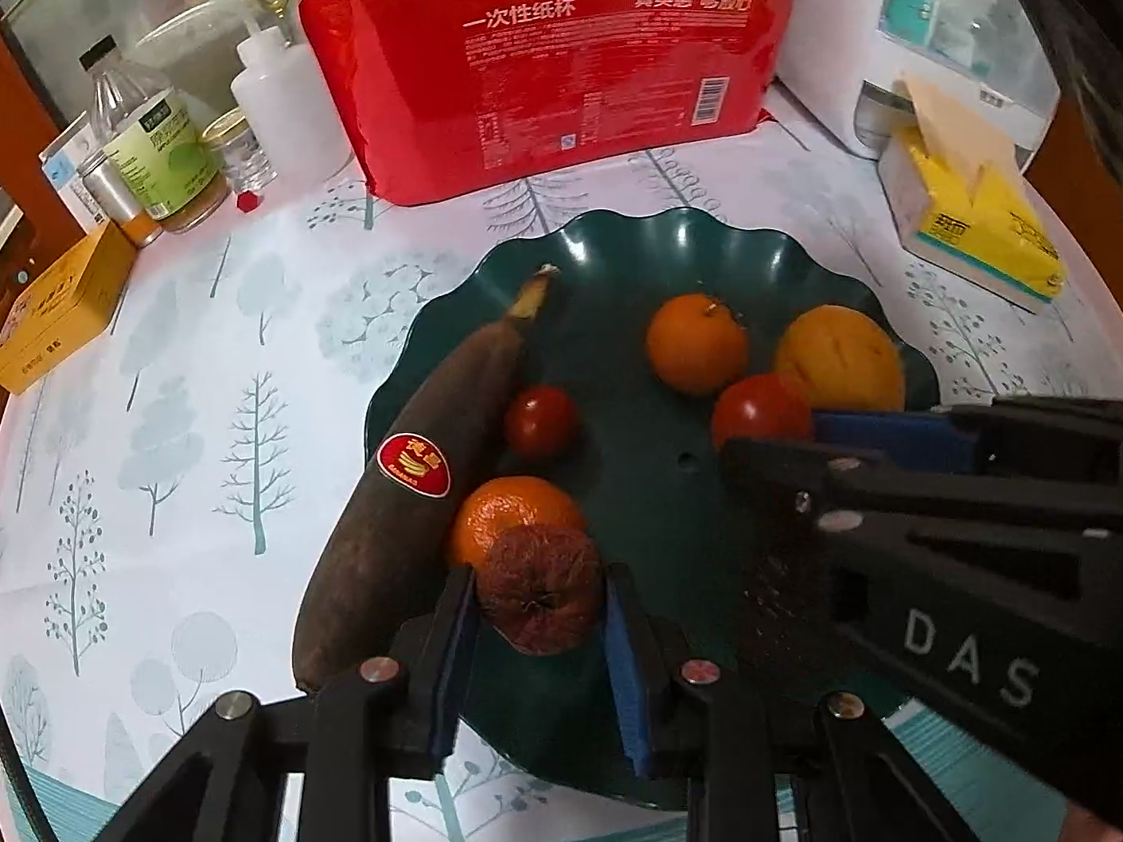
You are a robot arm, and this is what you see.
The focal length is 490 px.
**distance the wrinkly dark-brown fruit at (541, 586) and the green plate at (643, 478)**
8.6 cm

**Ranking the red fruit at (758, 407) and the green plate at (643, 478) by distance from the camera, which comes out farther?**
the green plate

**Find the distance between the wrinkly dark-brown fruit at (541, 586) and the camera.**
10.4 cm

